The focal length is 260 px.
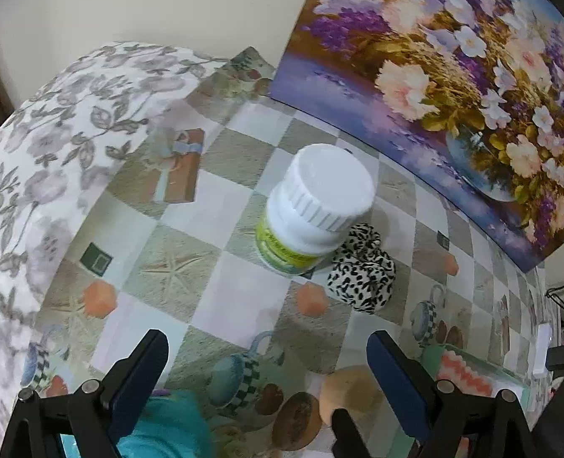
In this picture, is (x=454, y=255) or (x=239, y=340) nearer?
(x=239, y=340)

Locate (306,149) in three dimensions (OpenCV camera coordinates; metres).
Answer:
(0.014, -0.045, 0.140)

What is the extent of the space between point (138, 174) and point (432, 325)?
1.102 ft

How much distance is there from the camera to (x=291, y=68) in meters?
0.278

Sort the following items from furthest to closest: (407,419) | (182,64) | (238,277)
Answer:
(182,64) > (238,277) > (407,419)

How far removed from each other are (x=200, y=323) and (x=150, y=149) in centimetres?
16.9

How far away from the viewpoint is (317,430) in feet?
0.528

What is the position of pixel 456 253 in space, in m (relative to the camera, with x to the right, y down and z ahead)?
(0.236, 0.025, 0.289)

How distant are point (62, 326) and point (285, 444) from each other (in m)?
0.203

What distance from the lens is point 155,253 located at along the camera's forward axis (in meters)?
0.190

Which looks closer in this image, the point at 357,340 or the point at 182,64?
the point at 357,340

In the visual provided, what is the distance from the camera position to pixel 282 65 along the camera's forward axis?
0.914 feet

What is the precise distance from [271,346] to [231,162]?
177 mm

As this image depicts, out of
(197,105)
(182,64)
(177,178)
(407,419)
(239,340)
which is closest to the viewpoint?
(407,419)

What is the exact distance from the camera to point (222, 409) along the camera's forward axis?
153mm

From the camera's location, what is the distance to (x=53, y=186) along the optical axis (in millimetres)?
186

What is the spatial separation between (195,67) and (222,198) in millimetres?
245

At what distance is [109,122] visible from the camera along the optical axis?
23.8 centimetres

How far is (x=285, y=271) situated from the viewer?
0.194 m

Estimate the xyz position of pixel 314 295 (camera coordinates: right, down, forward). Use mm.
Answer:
(28, 56, 213)

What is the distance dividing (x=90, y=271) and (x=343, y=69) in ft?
1.103

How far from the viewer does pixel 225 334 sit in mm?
180

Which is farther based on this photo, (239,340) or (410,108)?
(410,108)
